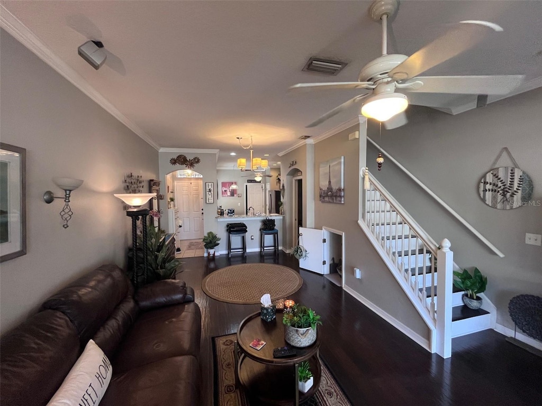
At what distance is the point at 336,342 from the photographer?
239 cm

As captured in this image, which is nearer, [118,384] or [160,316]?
[118,384]

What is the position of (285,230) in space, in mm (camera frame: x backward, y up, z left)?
(-6188, -755, -403)

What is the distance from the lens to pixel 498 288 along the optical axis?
2.60m

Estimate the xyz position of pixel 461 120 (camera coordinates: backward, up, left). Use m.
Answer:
(-2.95, 1.09, -2.52)

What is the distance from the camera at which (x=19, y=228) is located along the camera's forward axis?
139 cm

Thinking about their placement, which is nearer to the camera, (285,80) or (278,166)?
(285,80)

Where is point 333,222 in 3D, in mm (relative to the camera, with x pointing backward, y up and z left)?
(-4062, -361, -1141)

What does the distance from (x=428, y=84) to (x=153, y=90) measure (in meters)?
2.37

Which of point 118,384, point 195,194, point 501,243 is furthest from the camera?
point 195,194

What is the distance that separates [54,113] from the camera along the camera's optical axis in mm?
1742

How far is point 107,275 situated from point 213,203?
3672 millimetres

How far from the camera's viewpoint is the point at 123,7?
1.25m

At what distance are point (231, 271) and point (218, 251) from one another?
148cm

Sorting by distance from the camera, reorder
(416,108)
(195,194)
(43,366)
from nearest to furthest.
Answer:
(43,366) → (416,108) → (195,194)

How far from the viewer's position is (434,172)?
3.30 m

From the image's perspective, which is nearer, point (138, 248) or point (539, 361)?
point (539, 361)

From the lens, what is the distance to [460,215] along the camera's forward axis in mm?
2996

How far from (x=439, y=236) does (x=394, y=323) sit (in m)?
1.52

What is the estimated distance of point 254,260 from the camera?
5324 millimetres

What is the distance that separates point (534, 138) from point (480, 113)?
633 mm

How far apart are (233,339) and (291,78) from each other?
2753 mm

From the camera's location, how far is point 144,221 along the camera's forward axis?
2801mm
